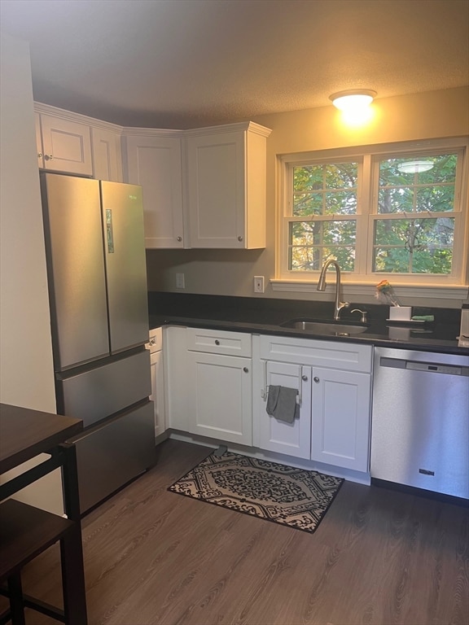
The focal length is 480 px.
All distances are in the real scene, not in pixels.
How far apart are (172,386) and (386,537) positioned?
1588 millimetres

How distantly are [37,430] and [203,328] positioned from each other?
5.29 feet

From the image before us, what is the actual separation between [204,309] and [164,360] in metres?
0.59

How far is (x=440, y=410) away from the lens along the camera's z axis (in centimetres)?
240

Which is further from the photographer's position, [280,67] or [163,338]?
[163,338]

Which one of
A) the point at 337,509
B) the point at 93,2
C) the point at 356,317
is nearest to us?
the point at 93,2

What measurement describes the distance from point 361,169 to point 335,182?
7.7 inches

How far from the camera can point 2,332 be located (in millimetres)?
1979

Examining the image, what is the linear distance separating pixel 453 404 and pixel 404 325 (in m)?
0.62

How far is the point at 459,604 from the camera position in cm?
186

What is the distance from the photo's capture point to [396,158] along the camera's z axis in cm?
300

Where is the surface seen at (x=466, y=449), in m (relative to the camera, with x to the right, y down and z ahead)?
(1.16, 0.68, 2.37)

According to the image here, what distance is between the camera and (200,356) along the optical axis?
3072mm

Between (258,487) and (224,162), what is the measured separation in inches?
80.2

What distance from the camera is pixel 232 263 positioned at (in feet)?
11.6

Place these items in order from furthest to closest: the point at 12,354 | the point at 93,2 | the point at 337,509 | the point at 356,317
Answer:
the point at 356,317
the point at 337,509
the point at 12,354
the point at 93,2

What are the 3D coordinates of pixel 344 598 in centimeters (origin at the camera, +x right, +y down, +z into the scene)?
(44, 114, 190)

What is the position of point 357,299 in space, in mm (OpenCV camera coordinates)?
(808, -89, 3139)

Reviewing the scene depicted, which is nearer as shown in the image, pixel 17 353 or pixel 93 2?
pixel 93 2

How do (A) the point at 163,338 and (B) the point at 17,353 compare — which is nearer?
(B) the point at 17,353

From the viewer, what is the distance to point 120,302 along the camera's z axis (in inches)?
101

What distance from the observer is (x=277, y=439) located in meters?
2.90

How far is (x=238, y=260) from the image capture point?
11.6ft
